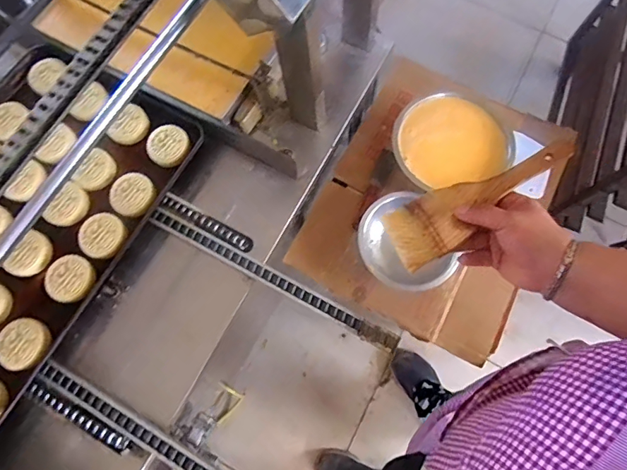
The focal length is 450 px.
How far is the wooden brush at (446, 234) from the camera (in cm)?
50.8
